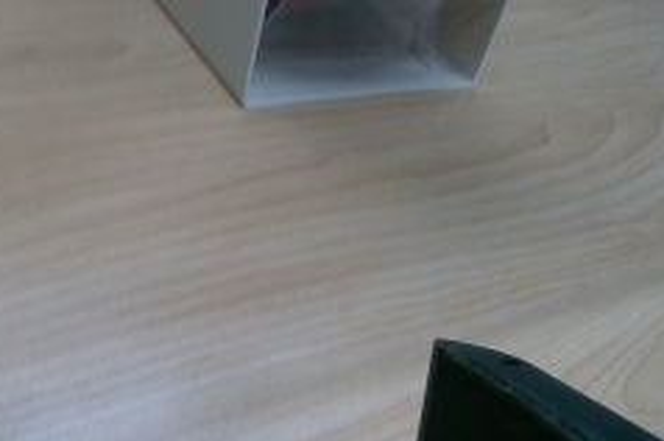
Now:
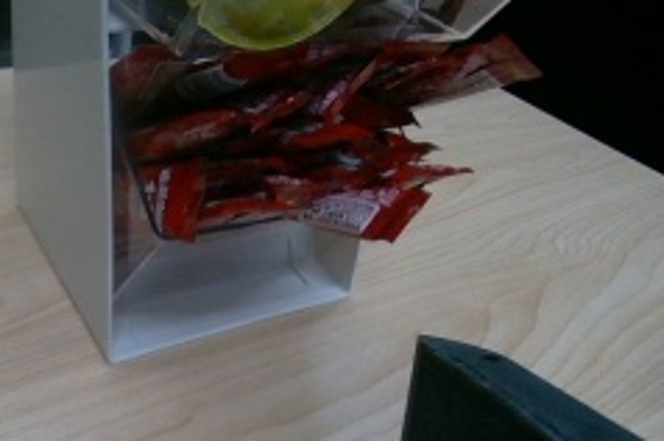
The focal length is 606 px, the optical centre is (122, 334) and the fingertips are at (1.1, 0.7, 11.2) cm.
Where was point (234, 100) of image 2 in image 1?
out of view
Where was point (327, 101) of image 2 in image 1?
out of view
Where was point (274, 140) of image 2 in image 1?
out of view
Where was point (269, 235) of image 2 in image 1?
[397, 14]
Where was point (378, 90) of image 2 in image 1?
out of view
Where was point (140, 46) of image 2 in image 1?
out of view
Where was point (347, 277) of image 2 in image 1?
[472, 70]
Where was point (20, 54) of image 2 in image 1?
out of view
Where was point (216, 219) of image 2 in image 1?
out of view
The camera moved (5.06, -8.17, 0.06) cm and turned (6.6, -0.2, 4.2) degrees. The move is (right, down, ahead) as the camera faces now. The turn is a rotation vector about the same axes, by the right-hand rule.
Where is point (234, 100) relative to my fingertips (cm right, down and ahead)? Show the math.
Match in image 1: out of view, so can't triangulate
Depth by eye ≈ 20.0 cm
Right of the camera = (x - centre x) × depth / focal length = (234 - 122) × 20.0 / 606 = 3.7 cm
Down from the camera = (y - centre y) × depth / focal length = (100 - 334) × 20.0 / 606 = -7.7 cm
Offset = (right, down, depth) - fingertips = (3.7, -7.7, 20.0) - (1.1, 0.7, 11.2) = (2.6, -8.4, 8.8) cm
Would the fingertips close on that exact spot? no
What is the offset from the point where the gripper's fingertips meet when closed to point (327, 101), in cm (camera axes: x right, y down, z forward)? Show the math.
Match in image 1: out of view, so can't triangulate
Depth by eye ≈ 19.4 cm
Right of the camera = (x - centre x) × depth / focal length = (327 - 122) × 19.4 / 606 = 6.6 cm
Down from the camera = (y - centre y) × depth / focal length = (101 - 334) × 19.4 / 606 = -7.5 cm
Offset = (right, down, depth) - fingertips = (6.6, -7.5, 19.4) - (1.1, 0.7, 11.2) = (5.5, -8.2, 8.2) cm
Would the fingertips close on that exact spot? no
